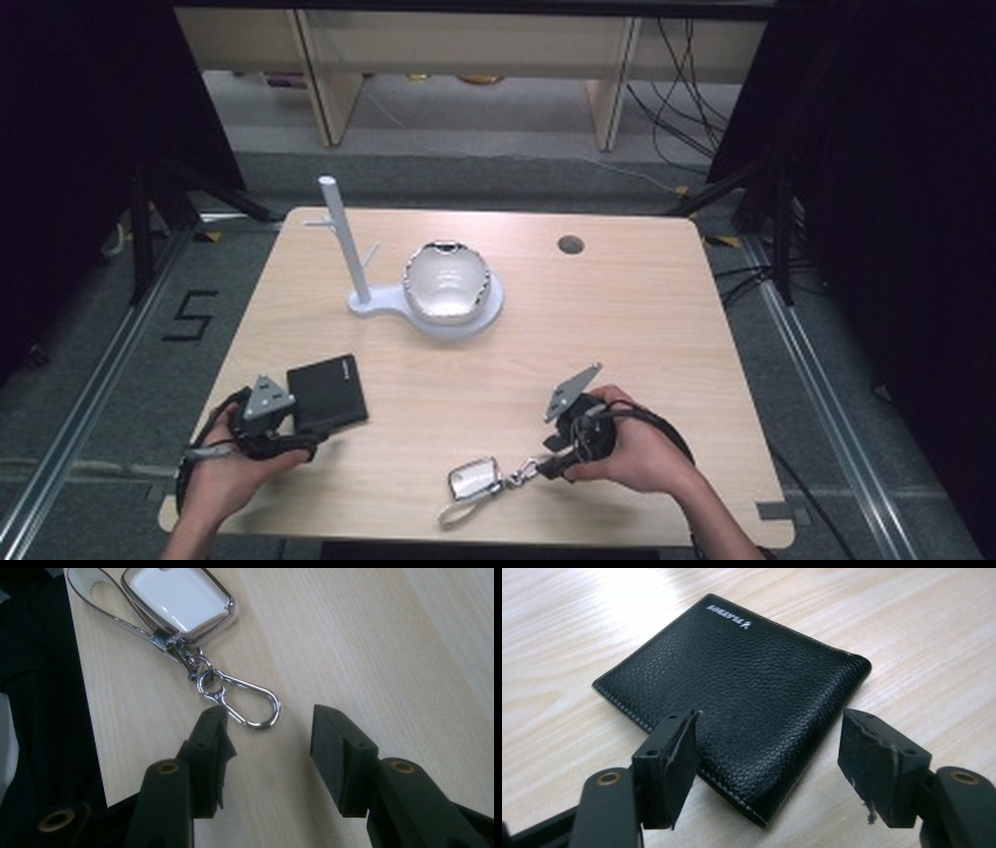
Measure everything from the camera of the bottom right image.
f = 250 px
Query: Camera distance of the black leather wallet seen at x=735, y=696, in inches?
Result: roughly 5 in
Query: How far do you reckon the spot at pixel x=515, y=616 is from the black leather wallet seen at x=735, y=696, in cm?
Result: roughly 19 cm
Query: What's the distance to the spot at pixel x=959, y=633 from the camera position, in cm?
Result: roughly 15 cm
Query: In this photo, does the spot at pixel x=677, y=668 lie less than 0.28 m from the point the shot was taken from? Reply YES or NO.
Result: YES
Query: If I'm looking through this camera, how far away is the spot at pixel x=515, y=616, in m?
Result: roughly 0.19 m
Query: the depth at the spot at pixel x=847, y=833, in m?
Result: roughly 0.11 m
